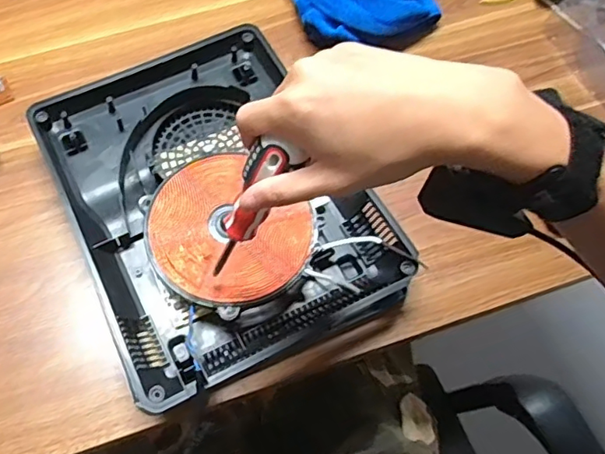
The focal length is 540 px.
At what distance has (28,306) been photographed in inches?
19.89

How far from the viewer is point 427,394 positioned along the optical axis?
780 mm

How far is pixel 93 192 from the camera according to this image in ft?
1.743

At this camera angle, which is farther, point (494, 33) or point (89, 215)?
point (494, 33)

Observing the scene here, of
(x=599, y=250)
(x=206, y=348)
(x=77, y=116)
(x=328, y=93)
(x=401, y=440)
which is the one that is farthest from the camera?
(x=401, y=440)

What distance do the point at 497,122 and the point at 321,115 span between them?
0.088 m

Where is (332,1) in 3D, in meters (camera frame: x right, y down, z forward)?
(0.031, -0.260, 0.634)

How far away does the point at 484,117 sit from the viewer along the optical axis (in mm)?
295

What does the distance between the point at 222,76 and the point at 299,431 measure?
17.72 inches

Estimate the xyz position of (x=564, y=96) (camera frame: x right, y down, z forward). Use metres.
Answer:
(0.298, -0.152, 0.682)

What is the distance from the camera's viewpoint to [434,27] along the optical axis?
73.7 centimetres

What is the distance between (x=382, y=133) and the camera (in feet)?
0.976

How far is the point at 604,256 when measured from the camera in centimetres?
36.7

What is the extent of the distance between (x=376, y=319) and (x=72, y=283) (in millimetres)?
299

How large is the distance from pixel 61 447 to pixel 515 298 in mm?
450

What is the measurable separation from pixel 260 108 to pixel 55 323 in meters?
0.330

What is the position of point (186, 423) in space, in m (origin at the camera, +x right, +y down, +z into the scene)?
(-0.147, 0.245, 0.669)

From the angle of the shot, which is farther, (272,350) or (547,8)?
(547,8)

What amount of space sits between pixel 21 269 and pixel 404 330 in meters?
0.385

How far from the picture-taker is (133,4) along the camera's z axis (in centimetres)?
67.7

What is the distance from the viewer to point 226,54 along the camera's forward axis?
0.618 metres

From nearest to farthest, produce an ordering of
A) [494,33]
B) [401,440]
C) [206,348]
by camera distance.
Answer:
1. [206,348]
2. [401,440]
3. [494,33]

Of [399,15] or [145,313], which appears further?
[399,15]
